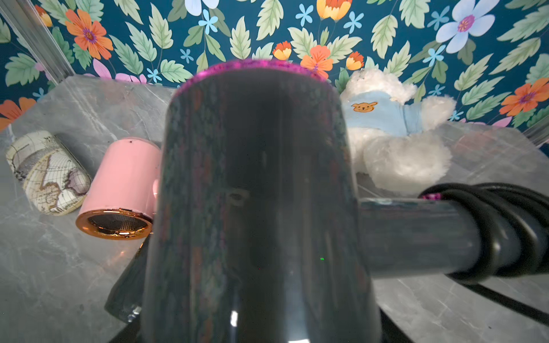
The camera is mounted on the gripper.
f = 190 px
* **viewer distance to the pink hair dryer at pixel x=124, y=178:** 22.4 centimetres
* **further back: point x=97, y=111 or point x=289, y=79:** Point x=97, y=111
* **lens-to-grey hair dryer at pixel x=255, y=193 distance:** 6.1 centimetres
